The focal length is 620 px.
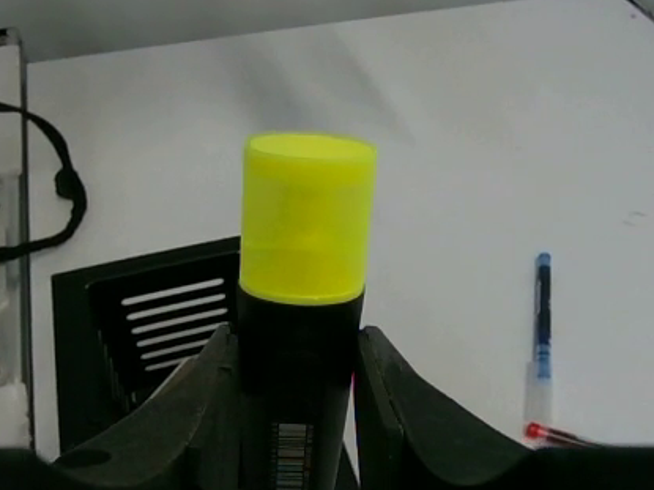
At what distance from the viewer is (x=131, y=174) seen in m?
0.520

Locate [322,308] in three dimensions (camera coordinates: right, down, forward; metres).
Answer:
(-0.001, 0.013, 0.130)

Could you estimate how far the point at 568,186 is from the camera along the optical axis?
53.8cm

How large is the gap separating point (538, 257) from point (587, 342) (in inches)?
3.06

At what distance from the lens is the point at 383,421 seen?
9.2cm

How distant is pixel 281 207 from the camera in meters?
0.121

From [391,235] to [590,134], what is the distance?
0.240 m

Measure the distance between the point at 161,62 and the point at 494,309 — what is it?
0.415 m

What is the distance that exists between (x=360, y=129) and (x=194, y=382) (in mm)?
492

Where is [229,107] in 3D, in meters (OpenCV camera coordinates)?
(-0.093, -0.130, 0.588)

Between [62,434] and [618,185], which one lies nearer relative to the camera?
[62,434]

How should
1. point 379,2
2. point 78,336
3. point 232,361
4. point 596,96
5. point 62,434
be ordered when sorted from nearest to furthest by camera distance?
1. point 232,361
2. point 62,434
3. point 78,336
4. point 596,96
5. point 379,2

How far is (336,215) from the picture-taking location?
0.122 m

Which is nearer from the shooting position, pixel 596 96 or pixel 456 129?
pixel 456 129

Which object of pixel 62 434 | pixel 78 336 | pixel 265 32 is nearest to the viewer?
pixel 62 434

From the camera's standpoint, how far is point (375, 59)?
2.152ft

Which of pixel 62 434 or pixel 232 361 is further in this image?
pixel 62 434

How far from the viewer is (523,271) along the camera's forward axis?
472 millimetres

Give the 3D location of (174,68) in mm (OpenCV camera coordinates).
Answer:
(-155, -179, 627)

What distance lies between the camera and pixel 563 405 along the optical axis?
1.309 ft

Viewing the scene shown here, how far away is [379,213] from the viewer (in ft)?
1.658

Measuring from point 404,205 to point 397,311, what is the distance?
108 mm

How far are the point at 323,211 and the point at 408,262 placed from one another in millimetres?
358
